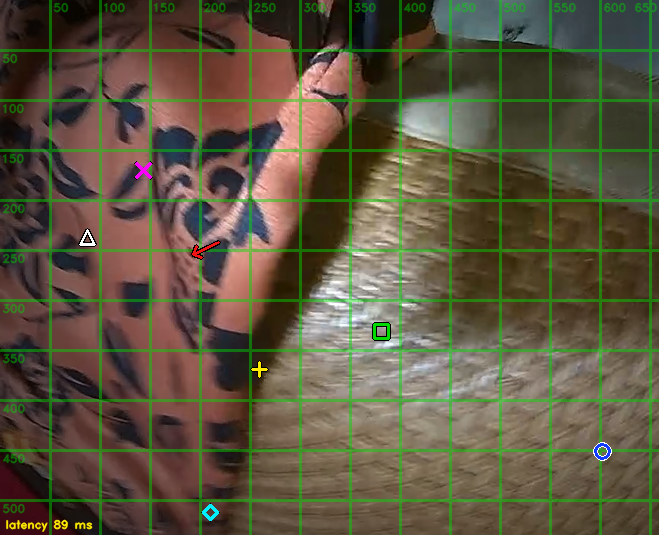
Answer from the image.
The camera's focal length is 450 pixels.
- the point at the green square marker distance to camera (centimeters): 12.5
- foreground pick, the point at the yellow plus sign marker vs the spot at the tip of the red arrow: spot at the tip of the red arrow
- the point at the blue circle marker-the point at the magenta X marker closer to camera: point at the blue circle marker
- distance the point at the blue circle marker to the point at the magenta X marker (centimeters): 16.4
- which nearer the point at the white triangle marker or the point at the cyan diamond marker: point at the white triangle marker
